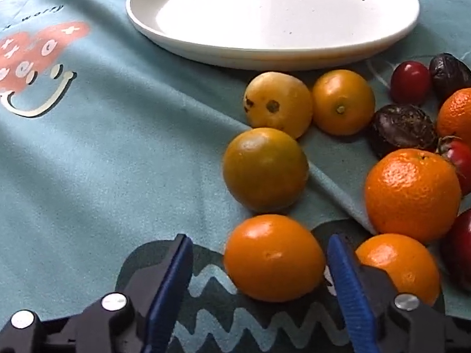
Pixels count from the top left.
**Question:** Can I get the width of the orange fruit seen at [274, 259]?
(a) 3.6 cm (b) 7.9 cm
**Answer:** (a)

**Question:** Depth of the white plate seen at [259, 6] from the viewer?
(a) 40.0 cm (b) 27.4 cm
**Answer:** (b)

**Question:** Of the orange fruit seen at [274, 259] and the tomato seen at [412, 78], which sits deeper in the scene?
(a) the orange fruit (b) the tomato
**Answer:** (b)

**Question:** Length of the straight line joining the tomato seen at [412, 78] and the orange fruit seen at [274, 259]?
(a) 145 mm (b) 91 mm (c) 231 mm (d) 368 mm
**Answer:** (a)

